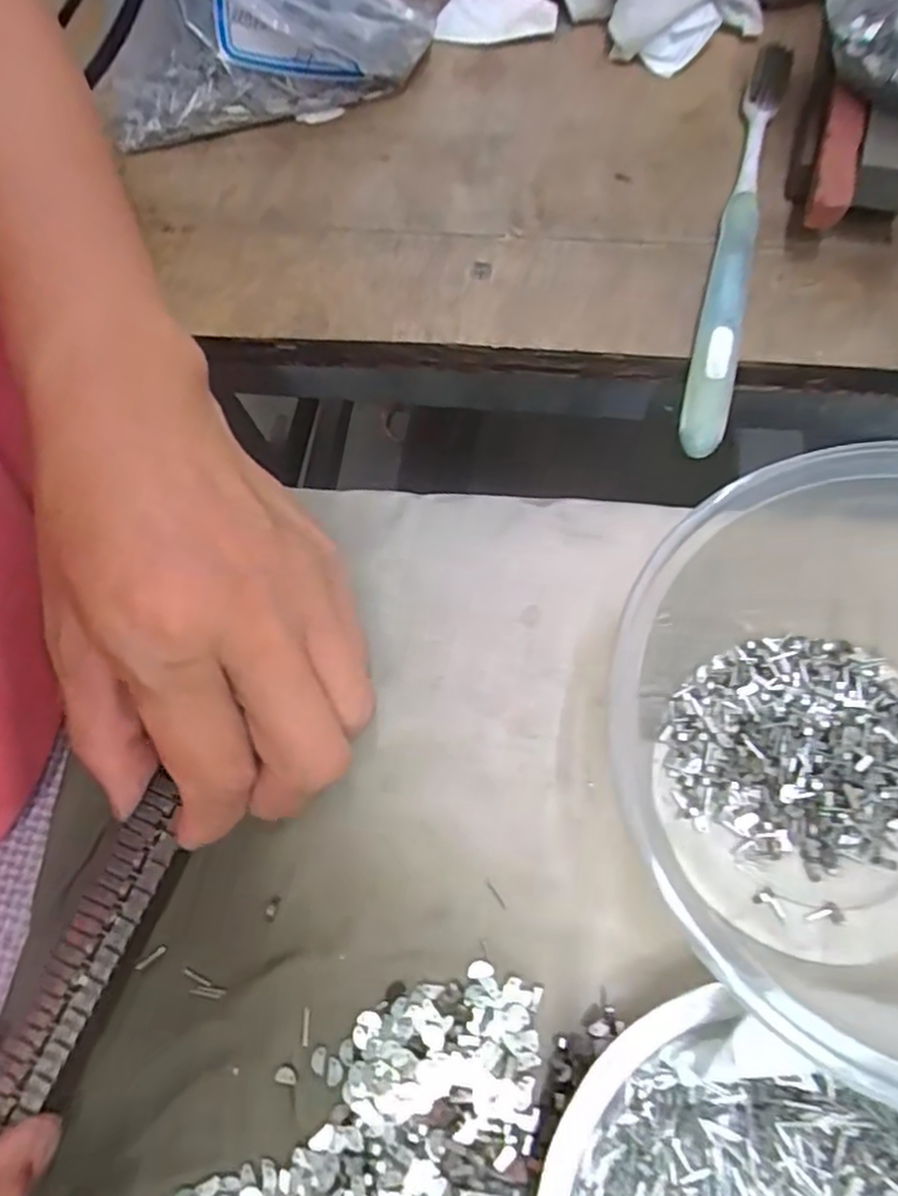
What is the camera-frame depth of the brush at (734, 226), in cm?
25.7
